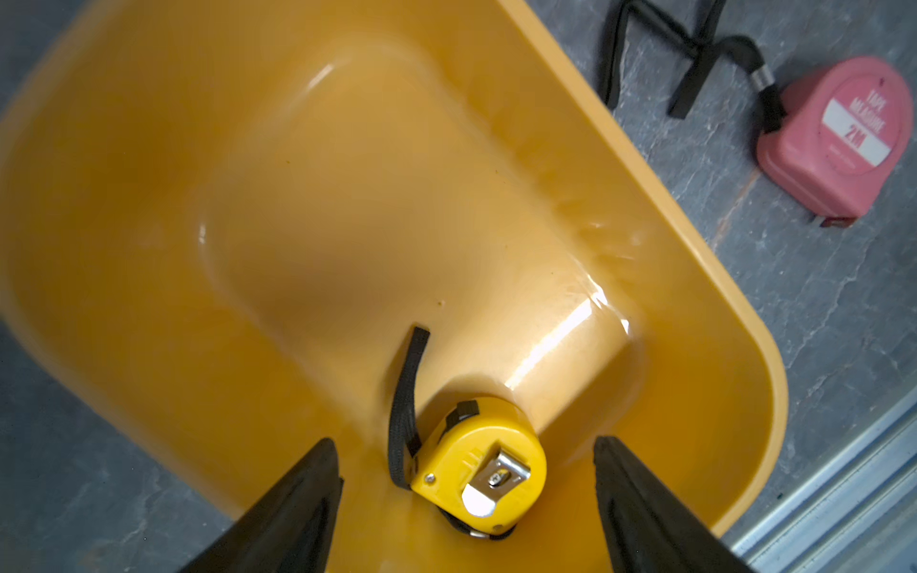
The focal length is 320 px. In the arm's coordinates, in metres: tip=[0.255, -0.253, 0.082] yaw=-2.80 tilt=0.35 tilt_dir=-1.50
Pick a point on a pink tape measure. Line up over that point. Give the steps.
Pink tape measure: pixel (832, 153)
Where the gripper would land: (449, 361)
Error right in the picture ~ 0.185 m
Error up in the picture ~ 0.097 m
Picture right, in the arm's axes = (cos(yaw), sin(yaw)) = (cos(-2.80), sin(-2.80)) = (-0.942, -0.335)
Picture up, in the arm's axes = (-sin(yaw), cos(yaw)) = (0.335, -0.942)
Move = error right * picture right + error up * picture up = 0.185 * (-0.942, -0.335) + 0.097 * (0.335, -0.942) = (-0.142, -0.153) m
Goal = tip + move = (0.255, -0.253) + (-0.142, -0.153) = (0.113, -0.406) m
Distance to move = sqrt((-0.142)**2 + (-0.153)**2) = 0.209 m
Already lined up (within 0.02 m)? 0.209 >= 0.02, so no
